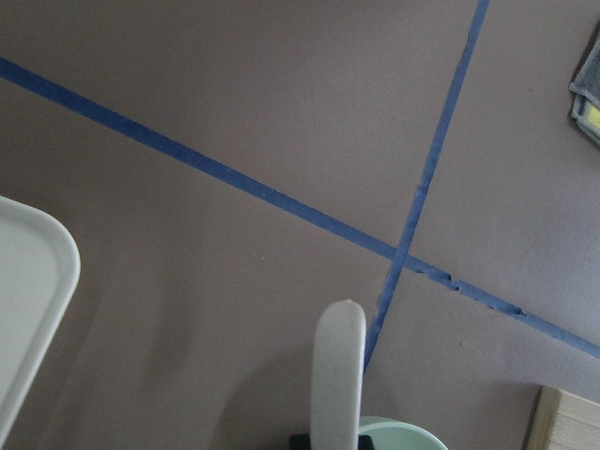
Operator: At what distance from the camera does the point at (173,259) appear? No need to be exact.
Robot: 27 centimeters
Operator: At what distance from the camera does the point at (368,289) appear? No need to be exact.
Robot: 31 centimeters
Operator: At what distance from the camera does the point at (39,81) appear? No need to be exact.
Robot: 24 centimeters
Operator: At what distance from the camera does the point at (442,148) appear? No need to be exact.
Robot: 34 centimeters
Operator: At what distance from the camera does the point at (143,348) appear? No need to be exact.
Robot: 26 centimeters
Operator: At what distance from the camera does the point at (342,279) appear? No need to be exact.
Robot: 31 centimeters
